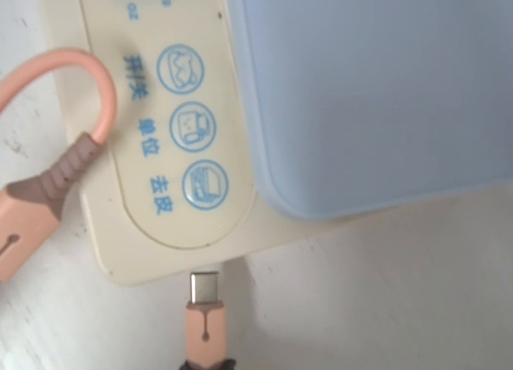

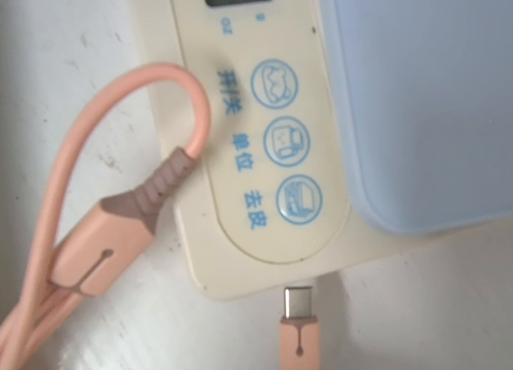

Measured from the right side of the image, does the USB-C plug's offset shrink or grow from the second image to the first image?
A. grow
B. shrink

A.

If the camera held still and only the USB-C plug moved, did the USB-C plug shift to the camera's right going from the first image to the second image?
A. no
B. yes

B.

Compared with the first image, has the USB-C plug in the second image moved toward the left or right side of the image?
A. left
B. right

B.

